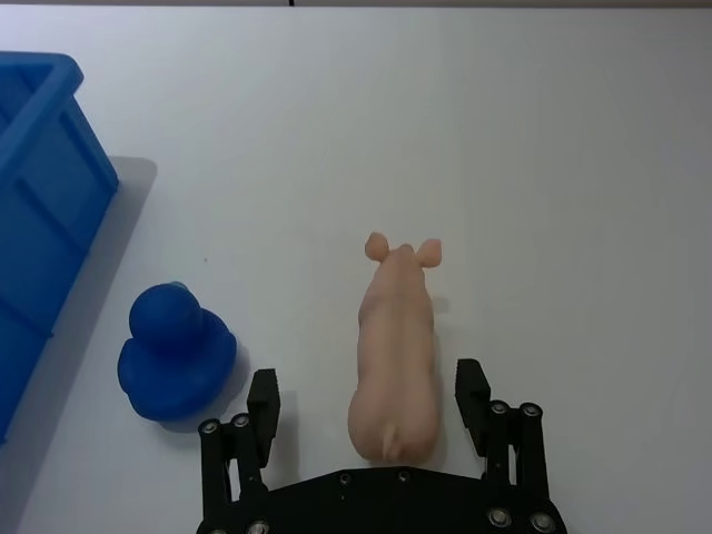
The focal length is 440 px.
Estimate how far from the lens the table at (556, 167) is.
27 cm

What's the depth to the pink doll at (395, 323)?
16 cm

nearer the camera? the spot at (120, 26) or the spot at (214, 458)
the spot at (214, 458)

Check which of the spot at (503, 386) and the spot at (465, 506) is farther from the camera.
the spot at (503, 386)

Compute the norm of the vector from the table at (556, 167) to the pink doll at (395, 323).
18 cm

Can you tell how far the spot at (495, 106) is from the camera?
31 cm

Okay, the spot at (373, 53) versus the spot at (187, 452): which one's closer to the camera?
the spot at (187, 452)

how far is the spot at (503, 386) from the spot at (187, 452) in real life
13 cm

